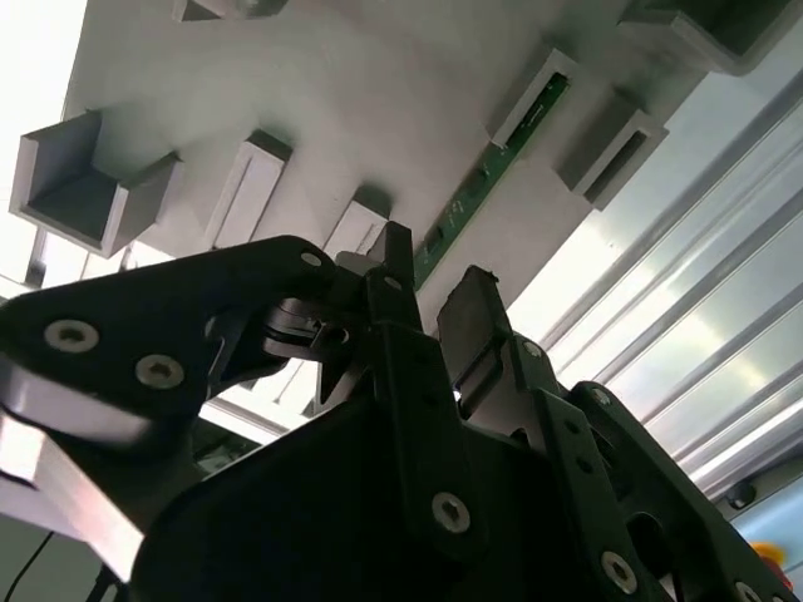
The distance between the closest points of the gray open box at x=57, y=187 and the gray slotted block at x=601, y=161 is 15.3 cm.
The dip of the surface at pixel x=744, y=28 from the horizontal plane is 80 degrees.
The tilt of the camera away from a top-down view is 35 degrees.
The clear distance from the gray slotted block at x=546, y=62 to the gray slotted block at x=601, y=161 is 2.4 cm.
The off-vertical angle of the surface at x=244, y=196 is 84 degrees.
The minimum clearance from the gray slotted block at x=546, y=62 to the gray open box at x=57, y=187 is 12.5 cm.
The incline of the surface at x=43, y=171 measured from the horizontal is 86 degrees.
